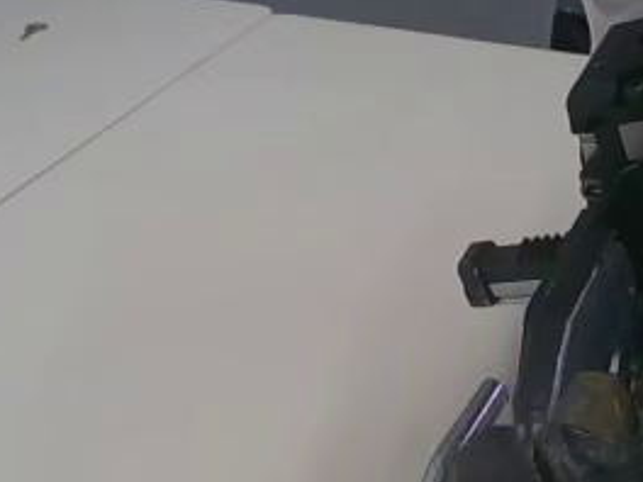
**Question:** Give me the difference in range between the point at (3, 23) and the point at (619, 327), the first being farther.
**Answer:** By about 49.9cm.

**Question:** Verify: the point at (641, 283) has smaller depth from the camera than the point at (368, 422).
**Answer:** yes

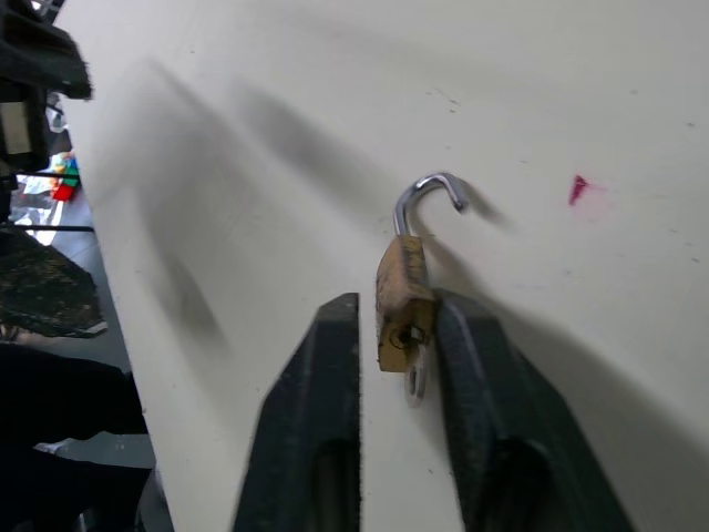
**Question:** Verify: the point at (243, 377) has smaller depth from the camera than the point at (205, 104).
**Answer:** yes

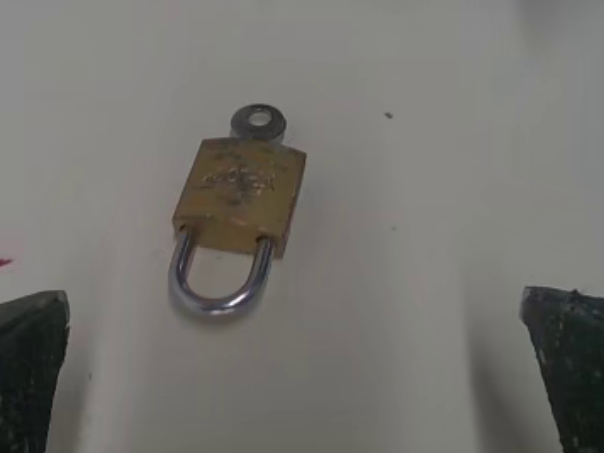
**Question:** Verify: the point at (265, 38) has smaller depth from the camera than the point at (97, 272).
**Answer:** no

